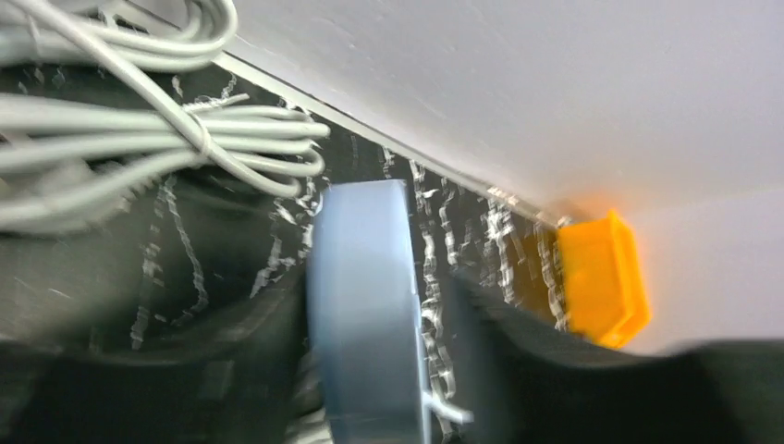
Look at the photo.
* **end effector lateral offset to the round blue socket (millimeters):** left by 4
